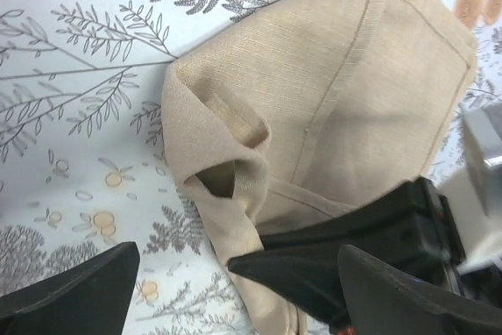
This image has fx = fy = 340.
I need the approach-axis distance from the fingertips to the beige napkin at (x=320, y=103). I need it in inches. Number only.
5.2
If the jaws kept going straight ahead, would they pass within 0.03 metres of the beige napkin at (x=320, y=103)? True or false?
False.
